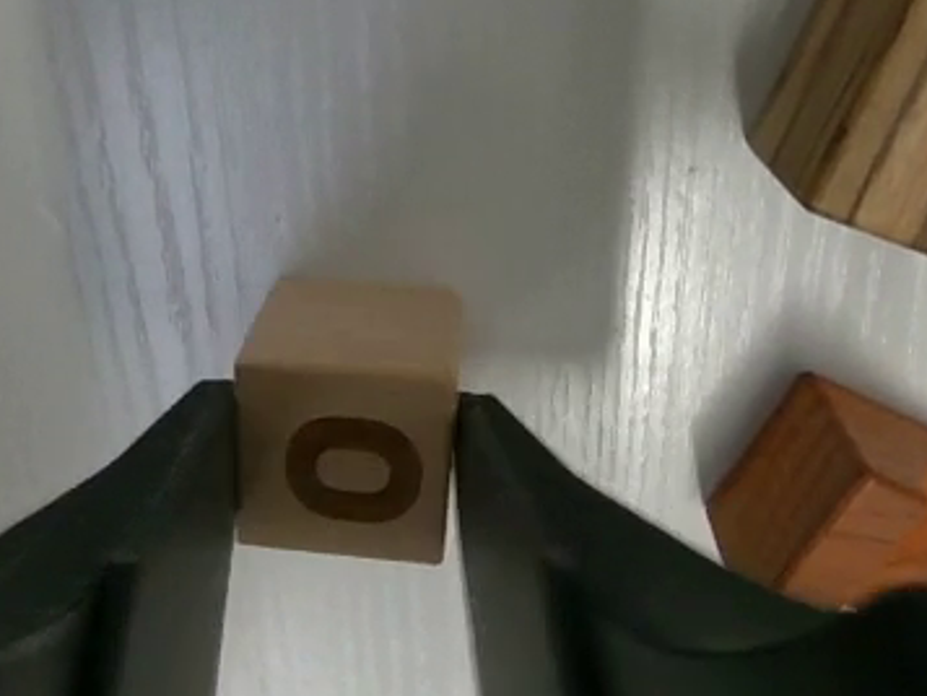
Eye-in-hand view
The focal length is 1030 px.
If the image were flipped so that up becomes down, which side of the light tan cube near (344, 427) would the reddish-brown block near (884, 507) be on, left or right?
Right.
Tap the light tan cube near (344, 427) on its right side, camera view. Does the light tan cube near (344, 427) end up closer or farther, relative to the reddish-brown block near (884, 507)?
Farther.
